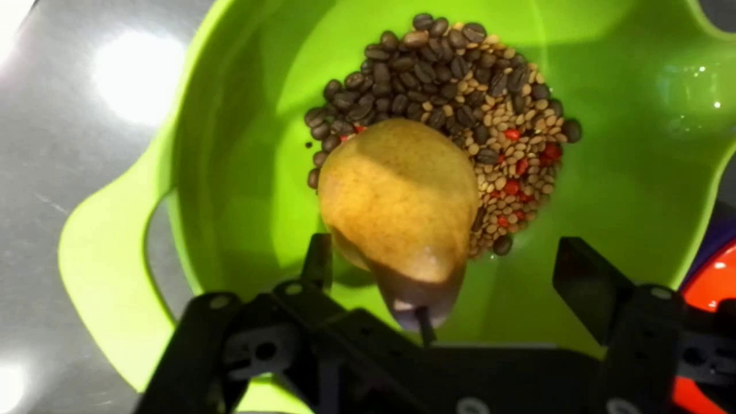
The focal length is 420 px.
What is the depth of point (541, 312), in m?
0.199
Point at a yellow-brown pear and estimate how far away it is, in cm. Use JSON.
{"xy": [399, 190], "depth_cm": 15.1}
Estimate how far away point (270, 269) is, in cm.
19.1
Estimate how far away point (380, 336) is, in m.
0.089
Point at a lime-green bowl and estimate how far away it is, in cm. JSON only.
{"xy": [229, 144], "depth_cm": 16.6}
